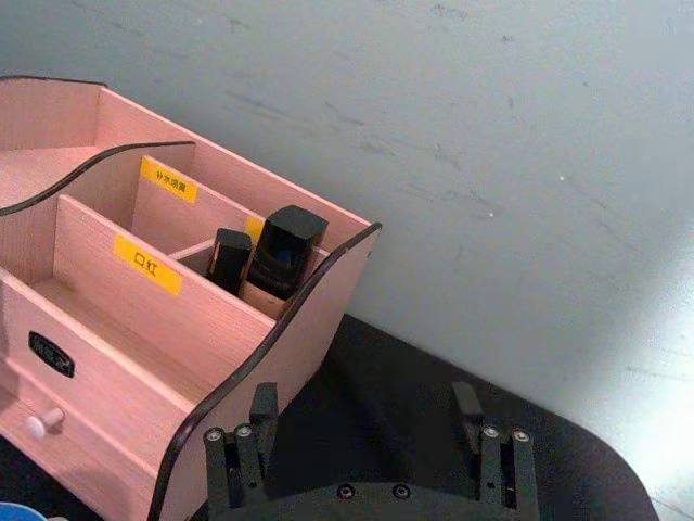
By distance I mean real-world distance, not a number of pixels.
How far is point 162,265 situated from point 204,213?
2.54 inches

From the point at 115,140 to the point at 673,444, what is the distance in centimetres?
58.5

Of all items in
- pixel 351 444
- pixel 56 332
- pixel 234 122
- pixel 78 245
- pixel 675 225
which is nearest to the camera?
pixel 56 332

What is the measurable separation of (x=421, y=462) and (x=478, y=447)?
0.20 meters

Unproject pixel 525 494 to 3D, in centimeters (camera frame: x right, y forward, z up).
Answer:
(4.9, 11.6, -6.4)

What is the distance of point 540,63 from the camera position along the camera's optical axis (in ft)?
1.07

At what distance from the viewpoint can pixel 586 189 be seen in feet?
1.14

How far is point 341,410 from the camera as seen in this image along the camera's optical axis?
0.33 metres

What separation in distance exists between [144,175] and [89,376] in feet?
0.51

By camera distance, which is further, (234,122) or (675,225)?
(234,122)

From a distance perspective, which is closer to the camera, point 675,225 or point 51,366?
point 51,366

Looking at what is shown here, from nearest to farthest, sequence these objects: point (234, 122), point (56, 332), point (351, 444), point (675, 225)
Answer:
point (56, 332) → point (351, 444) → point (675, 225) → point (234, 122)

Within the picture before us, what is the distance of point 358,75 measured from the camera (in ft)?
1.20

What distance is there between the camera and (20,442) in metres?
0.22

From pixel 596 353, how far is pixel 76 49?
23.47 inches

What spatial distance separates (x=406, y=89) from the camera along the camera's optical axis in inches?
14.17

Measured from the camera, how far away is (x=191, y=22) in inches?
15.44

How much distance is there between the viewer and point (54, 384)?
0.676 ft

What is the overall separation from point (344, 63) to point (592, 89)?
0.651 feet

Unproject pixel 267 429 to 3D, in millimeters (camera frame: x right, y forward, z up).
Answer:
(-26, 142, -56)

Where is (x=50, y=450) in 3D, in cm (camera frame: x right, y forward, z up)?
(-15.4, 22.2, -10.0)

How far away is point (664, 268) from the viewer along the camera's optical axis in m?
0.35

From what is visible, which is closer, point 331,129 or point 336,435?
point 336,435
